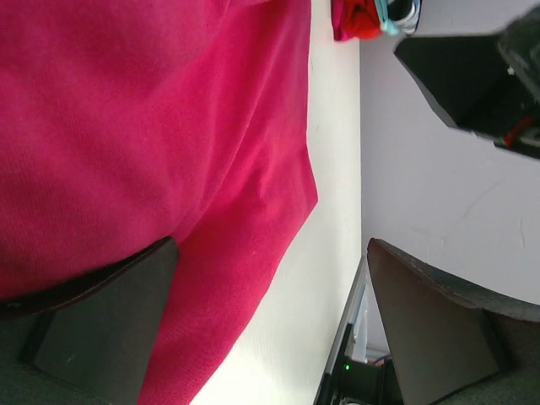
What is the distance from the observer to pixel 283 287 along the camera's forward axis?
0.284 metres

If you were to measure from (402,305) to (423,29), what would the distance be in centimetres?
62.7

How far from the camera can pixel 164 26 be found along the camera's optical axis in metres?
0.105

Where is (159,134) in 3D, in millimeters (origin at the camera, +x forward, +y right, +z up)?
(117, -40, 26)

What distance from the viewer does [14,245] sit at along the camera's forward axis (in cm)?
7.7

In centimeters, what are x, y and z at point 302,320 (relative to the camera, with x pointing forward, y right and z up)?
(34.4, 3.2, -11.7)

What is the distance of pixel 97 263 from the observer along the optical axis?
0.099 metres

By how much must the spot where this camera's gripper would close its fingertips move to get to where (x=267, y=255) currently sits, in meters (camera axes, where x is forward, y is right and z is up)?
(0.039, -0.001, -0.010)

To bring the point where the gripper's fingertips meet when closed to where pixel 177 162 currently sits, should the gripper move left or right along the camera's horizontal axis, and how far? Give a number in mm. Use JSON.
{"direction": "left", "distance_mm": 34}

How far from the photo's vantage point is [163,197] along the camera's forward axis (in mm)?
119

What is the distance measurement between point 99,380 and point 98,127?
69mm

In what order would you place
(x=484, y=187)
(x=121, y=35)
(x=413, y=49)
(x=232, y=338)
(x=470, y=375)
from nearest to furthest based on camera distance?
(x=470, y=375), (x=121, y=35), (x=232, y=338), (x=413, y=49), (x=484, y=187)

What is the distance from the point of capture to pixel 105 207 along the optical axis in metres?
0.097

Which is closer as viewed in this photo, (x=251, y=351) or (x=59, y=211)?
(x=59, y=211)

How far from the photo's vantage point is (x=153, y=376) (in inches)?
5.14

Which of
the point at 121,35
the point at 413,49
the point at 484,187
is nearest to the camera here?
the point at 121,35

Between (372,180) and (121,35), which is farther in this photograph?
(372,180)

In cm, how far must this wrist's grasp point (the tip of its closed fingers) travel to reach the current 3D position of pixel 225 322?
4.4

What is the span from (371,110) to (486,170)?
0.247m

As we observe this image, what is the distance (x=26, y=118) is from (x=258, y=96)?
11.5 centimetres

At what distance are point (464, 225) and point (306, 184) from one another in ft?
1.890

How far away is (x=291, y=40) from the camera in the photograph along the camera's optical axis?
0.196m

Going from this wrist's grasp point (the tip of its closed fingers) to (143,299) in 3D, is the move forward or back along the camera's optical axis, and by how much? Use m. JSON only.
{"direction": "back", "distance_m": 0.033}

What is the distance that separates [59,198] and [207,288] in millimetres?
84

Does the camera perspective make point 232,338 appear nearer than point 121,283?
No

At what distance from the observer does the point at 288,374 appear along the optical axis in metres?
0.312

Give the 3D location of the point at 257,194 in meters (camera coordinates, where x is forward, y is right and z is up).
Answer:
(0.185, -0.008, 0.007)
